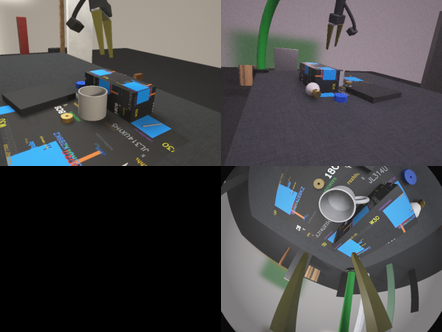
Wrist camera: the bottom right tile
The z-distance from the camera to the mug seen at (339,203) is 22.0 centimetres.
The z-distance from the camera to the gear seen at (317,184) is 17.4 centimetres.
Given the spot at (318,201) and the box seen at (376,221), the farther one from the lens is the spot at (318,201).
The range from the camera to the spot at (347,305) is 34.7 centimetres.
The nearer to the camera, of the spot at (394,216) and the spot at (403,245), is the spot at (394,216).
